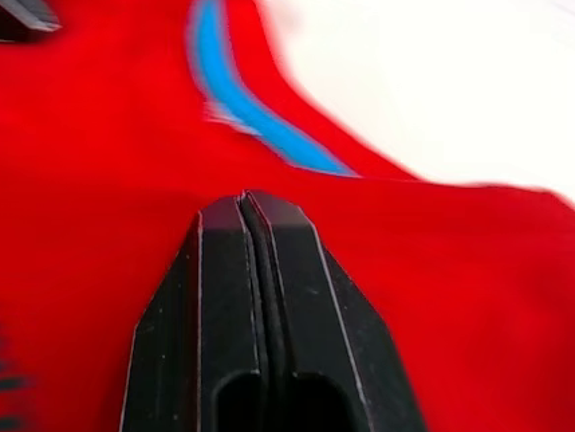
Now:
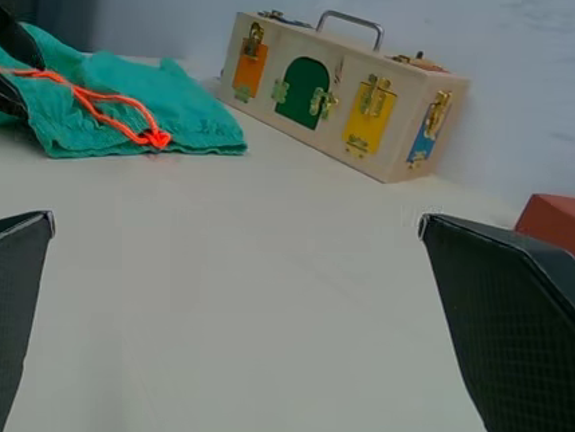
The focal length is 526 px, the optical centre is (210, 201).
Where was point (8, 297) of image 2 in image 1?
on the gripper
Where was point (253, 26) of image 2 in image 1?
out of view
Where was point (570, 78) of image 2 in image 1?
out of view
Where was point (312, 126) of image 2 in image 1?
out of view
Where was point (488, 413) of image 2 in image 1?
on the gripper
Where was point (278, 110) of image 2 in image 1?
out of view
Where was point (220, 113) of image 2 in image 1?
out of view
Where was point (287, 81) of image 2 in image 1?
out of view
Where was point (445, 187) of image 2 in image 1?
out of view
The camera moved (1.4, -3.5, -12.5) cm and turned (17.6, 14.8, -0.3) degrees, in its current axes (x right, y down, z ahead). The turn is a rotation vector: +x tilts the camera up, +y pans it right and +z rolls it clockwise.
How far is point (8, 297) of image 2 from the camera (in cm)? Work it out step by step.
Match in image 1: it moves with the camera, so can't triangulate
Estimated depth ≈ 8.0 cm
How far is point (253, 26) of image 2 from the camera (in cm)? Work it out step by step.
Match in image 1: out of view, so can't triangulate
Estimated depth ≈ 69.2 cm
